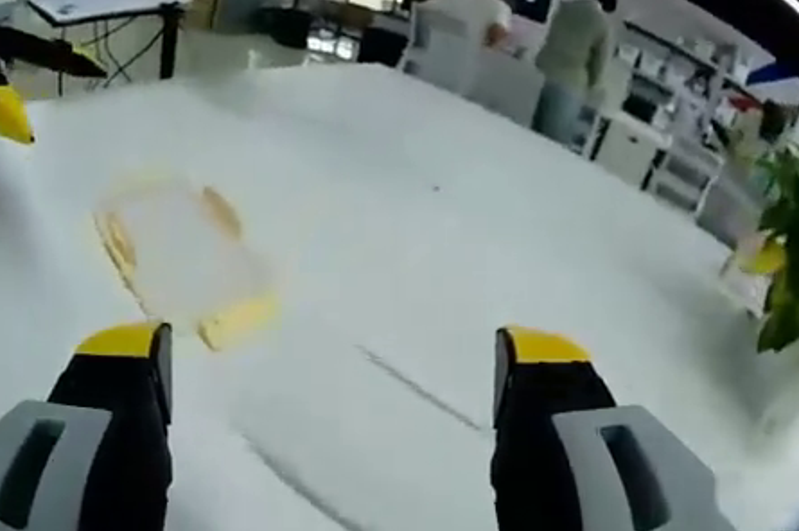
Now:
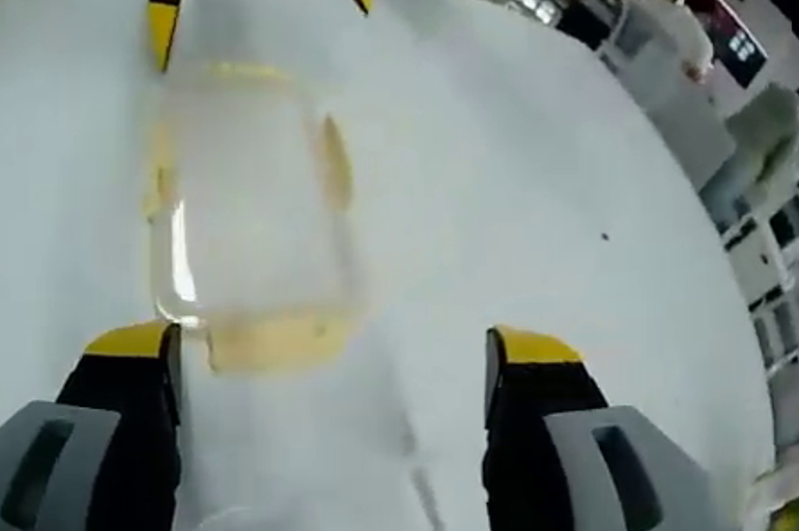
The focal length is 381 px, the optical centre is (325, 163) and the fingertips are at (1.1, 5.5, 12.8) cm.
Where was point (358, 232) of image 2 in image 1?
[257, 247]
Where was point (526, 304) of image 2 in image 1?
[403, 257]
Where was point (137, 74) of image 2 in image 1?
[55, 207]
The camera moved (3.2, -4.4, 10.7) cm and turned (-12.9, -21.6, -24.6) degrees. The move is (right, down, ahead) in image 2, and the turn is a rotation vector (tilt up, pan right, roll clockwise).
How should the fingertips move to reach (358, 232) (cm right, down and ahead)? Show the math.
Match in image 1: (257, 247)
Lens distortion: small
With the camera's turn undone = (257, 247) rotated by (12.9, 21.6, 24.6) degrees = (388, 157)
Shift in y = 157 - 232 = -75 px
Pixels from centre = 157 - 163 = -6 px
Depth = (focal length * move down - pixels from centre * move ahead) / shift = (381 * (-4.4) - (-6) * 10.7) / (-75) = (-1676.4 - (-64.2)) / (-75) = -1612.2 / (-75) = 21.5 cm
Right of the camera = (x - centre x) * depth / focal length = (358 - 325) * 21.5 / 381 = 1.9 cm
Down from the camera = (y - centre y) * depth / focal length = (232 - 163) * 21.5 / 381 = 3.9 cm
From the fingertips = (right, down, depth) - fingertips = (1.9, 3.9, 21.5) - (1.1, 5.5, 12.8) = (0.8, -1.6, 8.7) cm
Between the fingers? no
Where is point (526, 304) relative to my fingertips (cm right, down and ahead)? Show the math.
Match in image 1: (403, 257)
Lens distortion: too large to triangulate
Depth ≈ 22.5 cm
Right of the camera ≈ 14.0 cm
Down from the camera ≈ 9.8 cm
From the fingertips = (right, down, depth) - fingertips = (14.0, 9.8, 22.5) - (1.1, 5.5, 12.8) = (12.9, 4.3, 9.7) cm
Between the fingers? no
